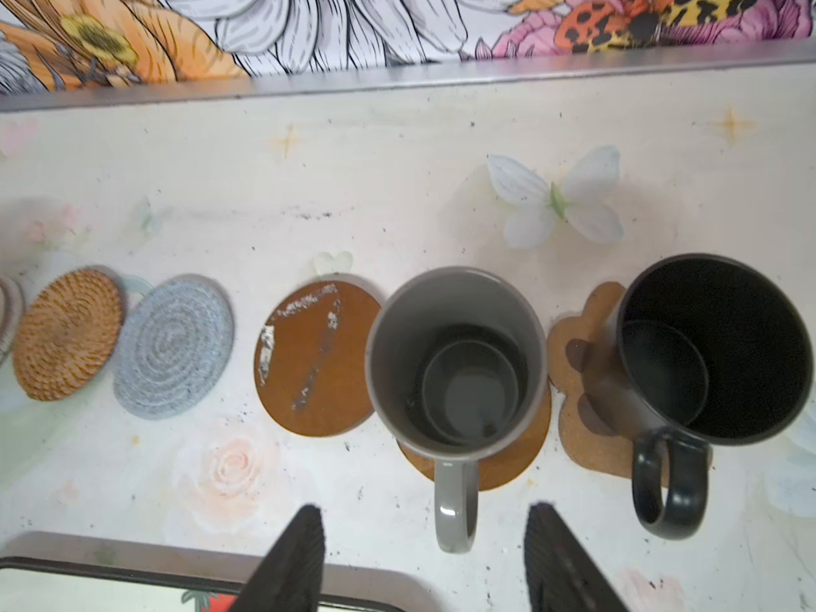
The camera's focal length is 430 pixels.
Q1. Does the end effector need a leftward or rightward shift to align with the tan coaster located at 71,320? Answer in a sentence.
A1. To grasp the tan coaster located at 71,320, the jaws have to slide left.

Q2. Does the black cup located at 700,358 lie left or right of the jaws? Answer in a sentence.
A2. From the hand's current position, the black cup located at 700,358 is to the right.

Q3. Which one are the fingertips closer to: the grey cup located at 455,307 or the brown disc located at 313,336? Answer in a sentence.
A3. Between the grey cup located at 455,307 and the brown disc located at 313,336, my fingertips are closest to the grey cup.

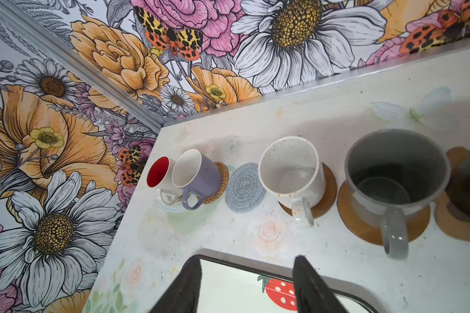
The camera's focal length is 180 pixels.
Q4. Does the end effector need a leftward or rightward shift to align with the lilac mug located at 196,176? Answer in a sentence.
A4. To grasp the lilac mug located at 196,176, the jaws have to slide left.

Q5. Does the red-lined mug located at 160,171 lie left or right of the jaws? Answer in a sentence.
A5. From the hand's current position, the red-lined mug located at 160,171 is to the left.

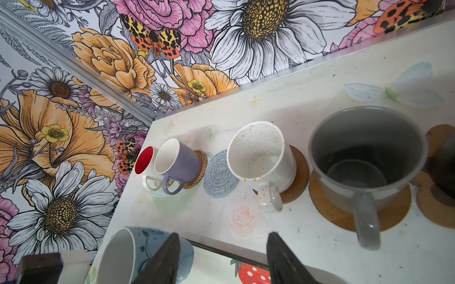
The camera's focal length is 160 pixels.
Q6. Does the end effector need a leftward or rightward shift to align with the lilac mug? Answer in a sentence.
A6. To grasp the lilac mug, the jaws have to slide left.

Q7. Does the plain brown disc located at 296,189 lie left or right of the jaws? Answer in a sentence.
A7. From the hand's current position, the plain brown disc located at 296,189 is to the right.

